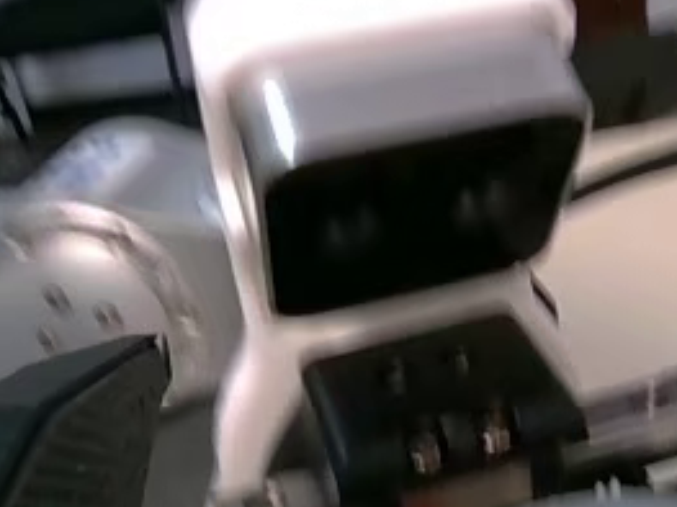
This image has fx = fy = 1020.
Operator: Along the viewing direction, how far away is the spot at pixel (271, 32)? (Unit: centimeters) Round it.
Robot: 12 cm.
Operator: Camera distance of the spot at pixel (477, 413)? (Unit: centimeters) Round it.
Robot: 14 cm.
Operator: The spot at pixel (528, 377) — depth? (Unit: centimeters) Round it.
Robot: 15 cm.
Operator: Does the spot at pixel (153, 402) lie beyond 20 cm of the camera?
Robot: Nope.
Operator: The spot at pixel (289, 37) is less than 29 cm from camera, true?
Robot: Yep.
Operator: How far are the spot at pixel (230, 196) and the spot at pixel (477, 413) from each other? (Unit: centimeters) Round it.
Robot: 5 cm.
